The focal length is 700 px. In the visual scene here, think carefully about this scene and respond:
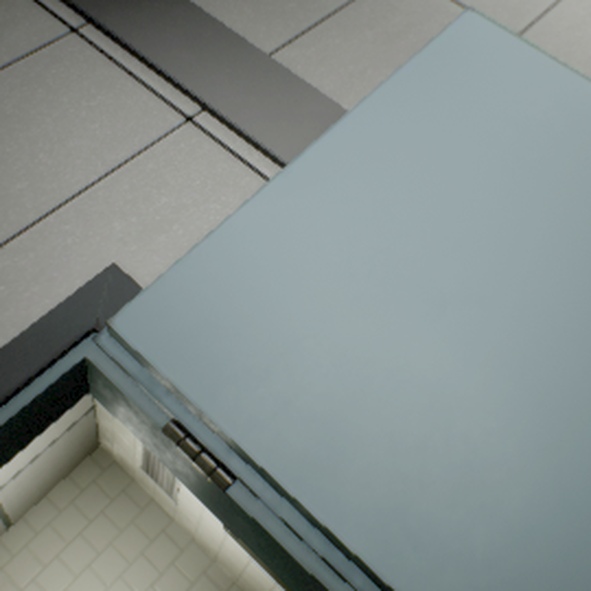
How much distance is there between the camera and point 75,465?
6185 mm

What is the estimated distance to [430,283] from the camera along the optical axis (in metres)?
1.62

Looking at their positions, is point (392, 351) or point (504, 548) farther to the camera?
point (392, 351)

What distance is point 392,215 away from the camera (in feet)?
5.55

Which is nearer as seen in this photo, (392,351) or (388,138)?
(392,351)

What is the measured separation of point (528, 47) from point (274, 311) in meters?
1.15

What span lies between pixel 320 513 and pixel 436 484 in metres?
0.24

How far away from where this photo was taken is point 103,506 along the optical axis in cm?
616

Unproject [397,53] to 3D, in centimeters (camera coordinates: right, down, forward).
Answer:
(32, -79, 225)

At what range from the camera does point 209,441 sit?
1.45m

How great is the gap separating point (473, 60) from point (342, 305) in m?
0.89

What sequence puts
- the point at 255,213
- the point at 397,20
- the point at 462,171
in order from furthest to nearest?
1. the point at 397,20
2. the point at 462,171
3. the point at 255,213

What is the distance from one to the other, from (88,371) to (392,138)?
949mm

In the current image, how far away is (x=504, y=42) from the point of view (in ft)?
6.64

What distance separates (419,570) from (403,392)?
1.11 ft

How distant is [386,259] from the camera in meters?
1.63

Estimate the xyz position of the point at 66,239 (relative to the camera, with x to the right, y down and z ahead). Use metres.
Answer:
(-0.56, -0.14, 1.66)

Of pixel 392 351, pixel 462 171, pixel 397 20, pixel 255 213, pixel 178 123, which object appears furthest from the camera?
pixel 397 20

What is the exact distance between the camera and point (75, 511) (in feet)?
20.0

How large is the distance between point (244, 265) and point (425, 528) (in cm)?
65

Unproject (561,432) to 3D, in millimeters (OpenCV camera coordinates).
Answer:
(539, 274, 1499)

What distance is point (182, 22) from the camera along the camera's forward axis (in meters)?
2.10

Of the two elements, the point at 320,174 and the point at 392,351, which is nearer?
the point at 392,351
